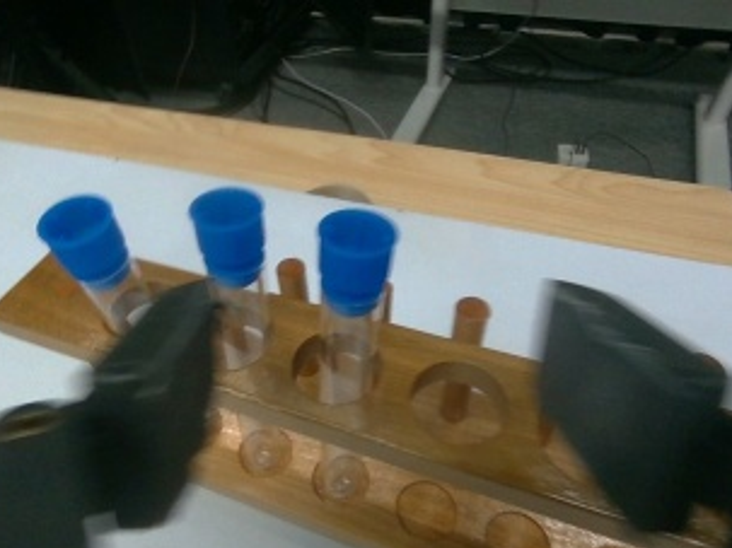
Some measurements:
Question: Can you estimate how long the blue screw cap at pixel (78,230) is? Answer in centimetres. Just the number.
Answer: 2.1

Question: How wide does the blue screw cap at pixel (78,230) measure? Answer in centimetres. Just the number.
Answer: 1.4

